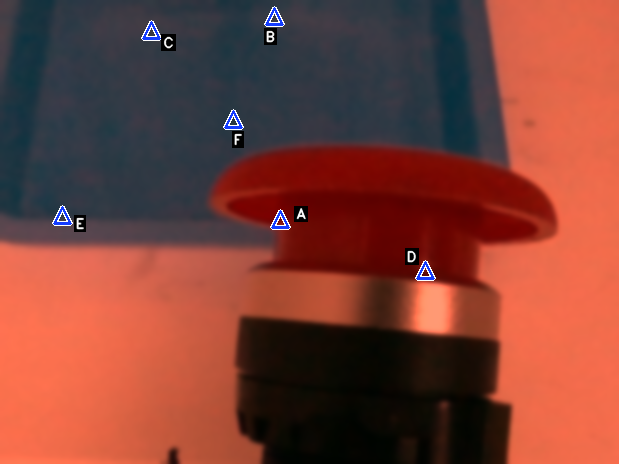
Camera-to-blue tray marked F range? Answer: 43 centimeters
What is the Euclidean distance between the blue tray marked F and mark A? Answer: 35 centimeters
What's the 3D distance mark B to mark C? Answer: 7 centimeters
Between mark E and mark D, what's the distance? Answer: 34 centimeters
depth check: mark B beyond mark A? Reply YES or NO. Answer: YES
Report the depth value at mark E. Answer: 39 centimeters
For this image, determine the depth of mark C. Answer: 45 centimeters
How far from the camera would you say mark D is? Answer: 8 centimeters
